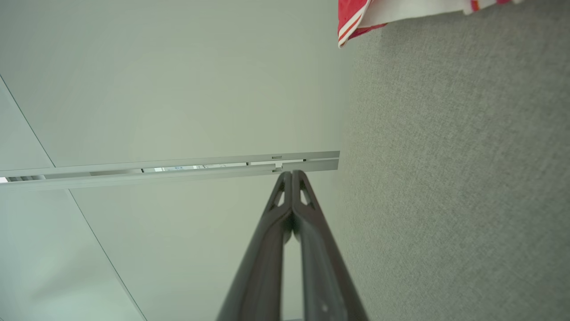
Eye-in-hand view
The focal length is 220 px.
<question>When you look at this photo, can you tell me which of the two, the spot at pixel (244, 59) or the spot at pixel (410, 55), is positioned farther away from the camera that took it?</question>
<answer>The spot at pixel (244, 59) is further away.</answer>
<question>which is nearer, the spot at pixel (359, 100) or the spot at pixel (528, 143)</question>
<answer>The spot at pixel (528, 143) is closer to the camera.</answer>
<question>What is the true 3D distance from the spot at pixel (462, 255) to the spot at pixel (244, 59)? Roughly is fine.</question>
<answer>Around 62 cm.</answer>
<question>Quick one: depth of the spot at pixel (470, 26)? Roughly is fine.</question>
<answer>The spot at pixel (470, 26) sits about 13 cm away.</answer>
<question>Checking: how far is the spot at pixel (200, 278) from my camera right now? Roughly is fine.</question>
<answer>The depth is 98 cm.</answer>
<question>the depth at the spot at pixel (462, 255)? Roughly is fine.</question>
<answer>It's 14 cm away.</answer>
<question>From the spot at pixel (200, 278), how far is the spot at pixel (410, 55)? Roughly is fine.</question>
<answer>approx 112 cm</answer>
